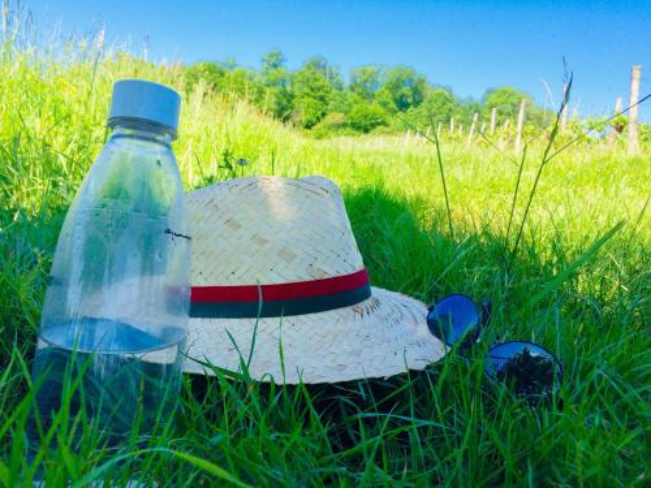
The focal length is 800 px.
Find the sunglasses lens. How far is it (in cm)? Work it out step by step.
Position in the image: (525, 368)
Edges: (488, 353), (560, 383)
Apparent span = sqrt((560 - 488)^2 + (383 - 353)^2) = 78 px
Actual span ≈ 5.4 cm
Depth = focal length * actual span / apparent span = 800 * 5.4 / 78 = 55.4 cm
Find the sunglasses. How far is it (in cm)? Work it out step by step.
Position in the image: (500, 357)
Edges: (432, 305), (557, 391)
Apparent span = sqrt((557 - 432)^2 + (391 - 305)^2) = 152 px
Actual span ≈ 10.8 cm
Depth = focal length * actual span / apparent span = 800 * 10.8 / 152 = 56.8 cm
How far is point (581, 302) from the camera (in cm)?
76.0
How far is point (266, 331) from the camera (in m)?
0.58
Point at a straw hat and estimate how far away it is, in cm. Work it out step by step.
Position in the image: (293, 289)
Edges: (189, 214), (423, 367)
Apparent span = sqrt((423 - 189)^2 + (367 - 214)^2) = 280 px
Actual span ≈ 21.1 cm
Depth = focal length * actual span / apparent span = 800 * 21.1 / 280 = 60.3 cm
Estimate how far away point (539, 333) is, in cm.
66.5
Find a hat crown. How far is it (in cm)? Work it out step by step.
Position in the image: (270, 232)
Edges: (190, 232), (352, 232)
Apparent span = 352 - 190 = 162 px
Actual span ≈ 12.5 cm
Depth = focal length * actual span / apparent span = 800 * 12.5 / 162 = 61.7 cm
